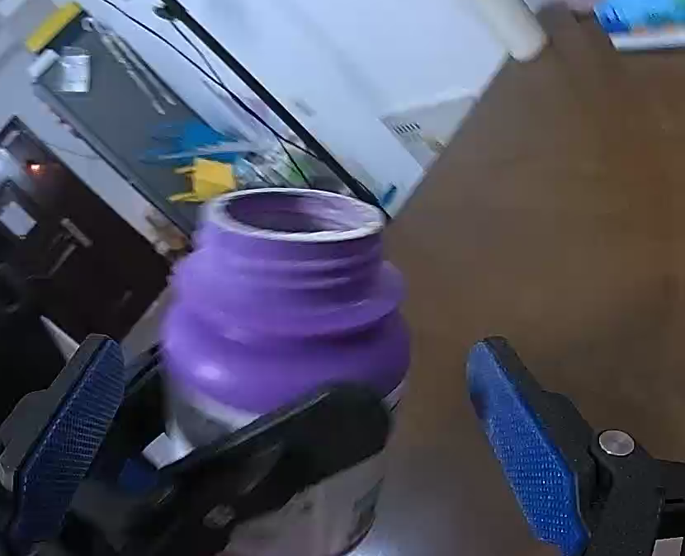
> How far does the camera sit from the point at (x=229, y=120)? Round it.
I'd say 236 centimetres.
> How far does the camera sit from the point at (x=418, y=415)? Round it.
I'd say 36 centimetres.
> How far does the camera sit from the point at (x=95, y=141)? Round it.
I'd say 251 centimetres.
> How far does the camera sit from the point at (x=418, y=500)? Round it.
I'd say 31 centimetres.
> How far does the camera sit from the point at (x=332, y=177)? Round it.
I'd say 195 centimetres.
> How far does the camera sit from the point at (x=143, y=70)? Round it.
I'd say 253 centimetres.
